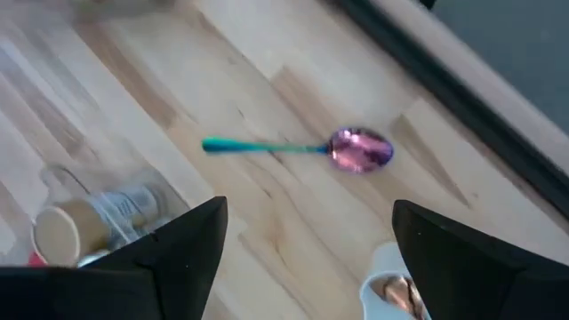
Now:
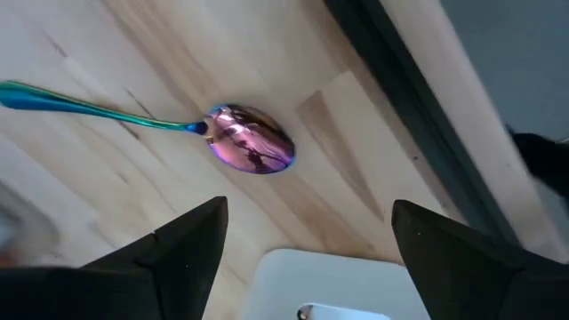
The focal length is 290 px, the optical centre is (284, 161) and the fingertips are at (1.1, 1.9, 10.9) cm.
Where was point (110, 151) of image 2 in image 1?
[262, 174]
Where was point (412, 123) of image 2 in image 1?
[478, 129]
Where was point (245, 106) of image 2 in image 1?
[354, 129]
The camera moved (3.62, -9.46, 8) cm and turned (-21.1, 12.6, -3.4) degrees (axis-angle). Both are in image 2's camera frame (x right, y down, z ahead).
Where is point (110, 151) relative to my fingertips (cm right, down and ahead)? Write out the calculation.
Match in image 1: (262, 174)
Lens distortion: small
With the camera's turn undone = (262, 174) rotated by (21.1, -12.6, 3.4) degrees = (194, 58)
Disparity in y = 58 - 151 = -93 px
Pixels from centre = 58 - 161 = -103 px
Depth = (focal length * move down - pixels from centre * move ahead) / disparity = (290 * (-9.46) - (-103) * 8) / (-93) = (-2743.4 - (-824)) / (-93) = -1919.4 / (-93) = 20.6 cm
Right of the camera = (x - centre x) * depth / focal length = (110 - 284) * 20.6 / 290 = -12.4 cm
Down from the camera = (y - centre y) * depth / focal length = (151 - 161) * 20.6 / 290 = -0.7 cm
From the fingertips = (right, down, depth) - fingertips = (-12.4, -0.7, 20.6) - (1.1, 1.9, 10.9) = (-13.5, -2.6, 9.7) cm
Between the fingers? no
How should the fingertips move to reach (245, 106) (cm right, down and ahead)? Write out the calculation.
Match in image 1: (354, 129)
Lens distortion: small
With the camera's turn undone = (354, 129) rotated by (21.1, -12.6, 3.4) degrees = (298, 16)
Disparity in y = 16 - 106 = -90 px
Pixels from centre = 16 - 161 = -145 px
Depth = (focal length * move down - pixels from centre * move ahead) / disparity = (290 * (-9.46) - (-145) * 8) / (-90) = (-2743.4 - (-1160)) / (-90) = -1583.4 / (-90) = 17.6 cm
Right of the camera = (x - centre x) * depth / focal length = (245 - 284) * 17.6 / 290 = -2.4 cm
Down from the camera = (y - centre y) * depth / focal length = (106 - 161) * 17.6 / 290 = -3.3 cm
From the fingertips = (right, down, depth) - fingertips = (-2.4, -3.3, 17.6) - (1.1, 1.9, 10.9) = (-3.5, -5.2, 6.7) cm
Between the fingers? no
